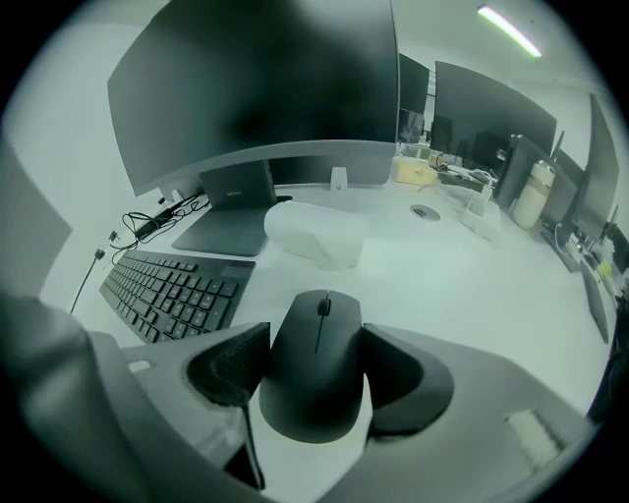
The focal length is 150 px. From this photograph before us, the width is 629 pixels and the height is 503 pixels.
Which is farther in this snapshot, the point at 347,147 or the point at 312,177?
the point at 312,177

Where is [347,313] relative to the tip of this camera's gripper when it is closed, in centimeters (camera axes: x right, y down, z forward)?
(3.2, -0.6, 0.0)

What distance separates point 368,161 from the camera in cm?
30.2

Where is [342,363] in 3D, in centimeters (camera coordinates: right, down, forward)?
(1.7, 7.1, 8.0)

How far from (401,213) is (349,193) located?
0.13 m

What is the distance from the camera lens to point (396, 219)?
0.25 m

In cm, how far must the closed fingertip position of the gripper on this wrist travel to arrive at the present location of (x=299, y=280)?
6.7

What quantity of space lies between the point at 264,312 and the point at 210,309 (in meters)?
0.06

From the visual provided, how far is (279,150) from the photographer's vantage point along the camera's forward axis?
0.14 metres

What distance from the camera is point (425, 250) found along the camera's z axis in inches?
7.59

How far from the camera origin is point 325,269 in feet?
0.59

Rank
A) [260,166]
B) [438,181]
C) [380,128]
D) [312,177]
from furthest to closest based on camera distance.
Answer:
1. [438,181]
2. [312,177]
3. [260,166]
4. [380,128]

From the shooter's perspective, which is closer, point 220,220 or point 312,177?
point 220,220

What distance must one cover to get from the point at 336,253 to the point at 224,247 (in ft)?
0.56

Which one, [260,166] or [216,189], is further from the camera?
[216,189]

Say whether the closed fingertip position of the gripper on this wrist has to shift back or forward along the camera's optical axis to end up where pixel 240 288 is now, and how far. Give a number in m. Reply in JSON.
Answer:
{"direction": "forward", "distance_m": 0.047}

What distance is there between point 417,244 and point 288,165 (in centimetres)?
33.3

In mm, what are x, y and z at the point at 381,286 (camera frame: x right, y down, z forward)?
(76, 40, 158)

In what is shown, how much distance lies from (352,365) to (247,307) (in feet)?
0.38

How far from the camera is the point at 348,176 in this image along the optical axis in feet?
1.11

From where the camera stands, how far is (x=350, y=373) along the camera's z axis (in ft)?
0.25

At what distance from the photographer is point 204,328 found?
112 millimetres

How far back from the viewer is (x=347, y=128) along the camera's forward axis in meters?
0.12

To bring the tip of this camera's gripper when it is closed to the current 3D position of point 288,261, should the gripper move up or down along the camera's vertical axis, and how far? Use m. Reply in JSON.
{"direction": "up", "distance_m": 0.040}

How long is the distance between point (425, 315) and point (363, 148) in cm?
18.5

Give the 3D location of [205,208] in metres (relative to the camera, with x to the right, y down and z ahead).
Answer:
(-0.295, -0.117, 0.343)

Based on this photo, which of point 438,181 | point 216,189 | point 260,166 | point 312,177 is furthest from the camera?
point 438,181
